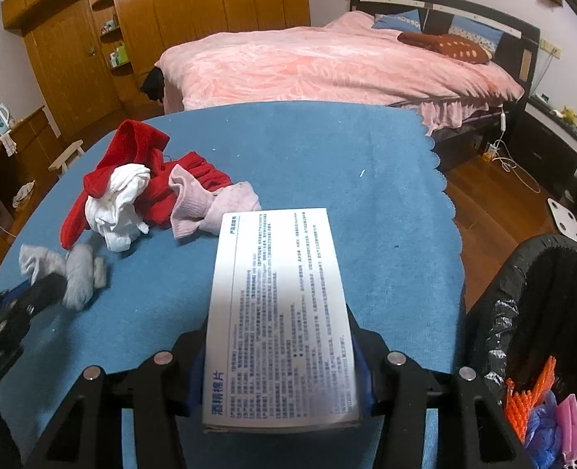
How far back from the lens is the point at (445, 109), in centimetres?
Estimated at 72.5 centimeters.

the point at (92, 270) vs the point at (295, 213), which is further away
I think the point at (92, 270).

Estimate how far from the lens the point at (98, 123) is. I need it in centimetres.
About 225.5 centimeters.

